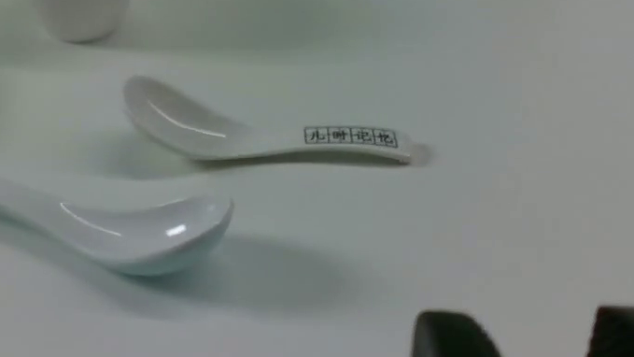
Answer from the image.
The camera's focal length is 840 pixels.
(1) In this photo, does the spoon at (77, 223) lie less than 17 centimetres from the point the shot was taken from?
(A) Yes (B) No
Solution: (B) No
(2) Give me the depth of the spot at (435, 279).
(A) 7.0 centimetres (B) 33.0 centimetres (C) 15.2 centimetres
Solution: (B) 33.0 centimetres
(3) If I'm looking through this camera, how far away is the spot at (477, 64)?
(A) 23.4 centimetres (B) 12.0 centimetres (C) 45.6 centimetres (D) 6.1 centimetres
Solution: (C) 45.6 centimetres
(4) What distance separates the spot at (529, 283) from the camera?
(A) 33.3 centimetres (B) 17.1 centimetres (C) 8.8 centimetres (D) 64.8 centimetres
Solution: (A) 33.3 centimetres
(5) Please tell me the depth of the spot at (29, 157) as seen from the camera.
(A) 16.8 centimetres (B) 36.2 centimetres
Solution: (B) 36.2 centimetres
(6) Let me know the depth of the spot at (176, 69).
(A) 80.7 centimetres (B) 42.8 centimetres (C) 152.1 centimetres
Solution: (B) 42.8 centimetres
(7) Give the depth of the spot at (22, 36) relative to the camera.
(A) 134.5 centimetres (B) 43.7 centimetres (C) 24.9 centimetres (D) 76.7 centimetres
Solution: (B) 43.7 centimetres
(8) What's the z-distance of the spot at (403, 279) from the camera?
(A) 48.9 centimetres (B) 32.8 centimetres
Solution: (B) 32.8 centimetres
